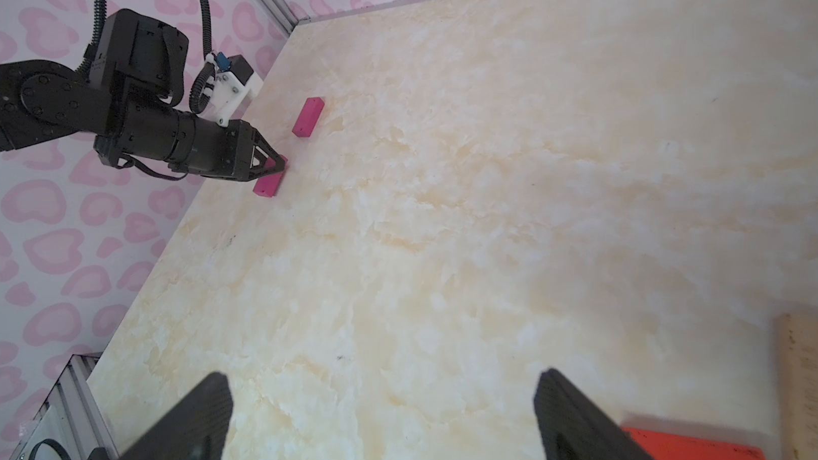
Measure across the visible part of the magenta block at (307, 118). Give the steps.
True size ~ 6.5 cm
Edges: (299, 136), (317, 97)
Apparent size = sqrt((317 - 299)**2 + (136 - 97)**2) = 43 px
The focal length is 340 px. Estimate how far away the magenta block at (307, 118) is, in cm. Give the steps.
Depth = focal length * true size / apparent size = 340 * 6.5 / 43 = 51.4 cm
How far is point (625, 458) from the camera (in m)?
0.064
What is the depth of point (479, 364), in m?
0.271
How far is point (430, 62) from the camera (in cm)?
45.6
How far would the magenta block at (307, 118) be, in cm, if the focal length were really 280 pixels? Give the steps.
Depth = focal length * true size / apparent size = 280 * 6.5 / 43 = 42.3 cm
